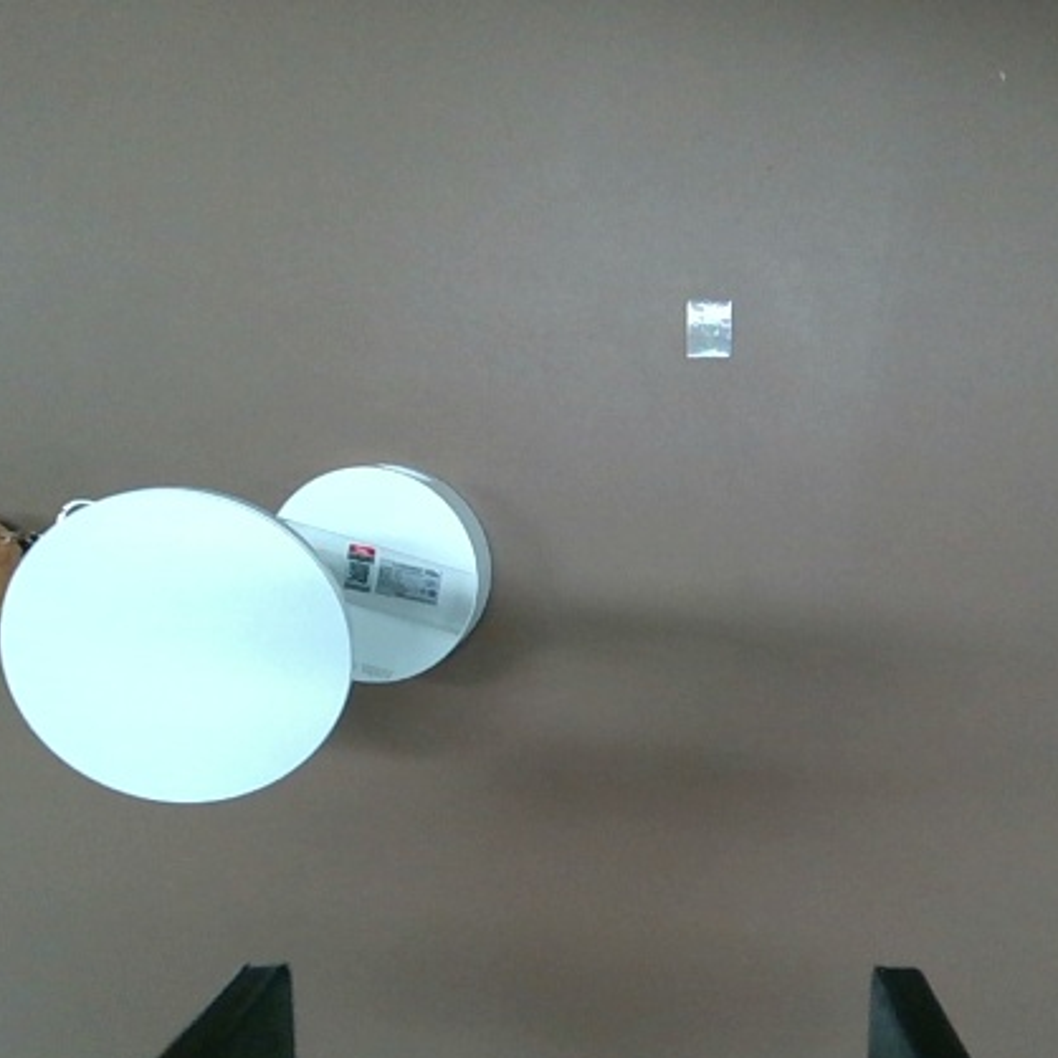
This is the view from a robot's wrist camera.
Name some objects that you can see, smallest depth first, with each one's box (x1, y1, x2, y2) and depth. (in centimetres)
1. white round lamp: [0, 466, 491, 802], 34.8 cm
2. silver square sticker: [686, 299, 734, 359], 52.7 cm

